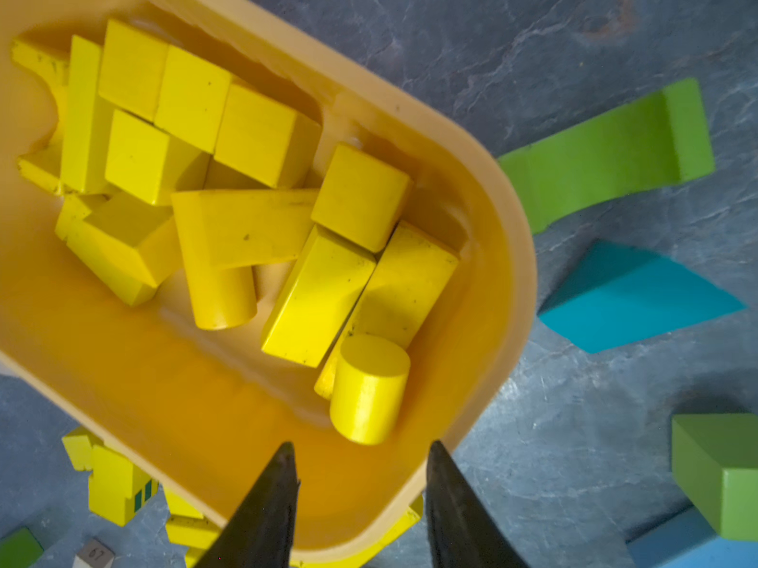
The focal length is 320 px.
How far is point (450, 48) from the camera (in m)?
0.133
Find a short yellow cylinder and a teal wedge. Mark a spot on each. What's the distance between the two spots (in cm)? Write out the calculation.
Short yellow cylinder: pixel (369, 388), depth ≈ 12.4 cm
Teal wedge: pixel (633, 298), depth ≈ 11.4 cm
Offset across the image ≈ 9.8 cm
Depth offset = 12.4 − 11.4 = 1.0 cm
Total distance = √(offset across the image² + depth offset²) = √(9.8² + 1.0²) = 9.9 cm
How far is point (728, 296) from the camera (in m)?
0.096
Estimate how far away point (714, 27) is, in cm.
11.3
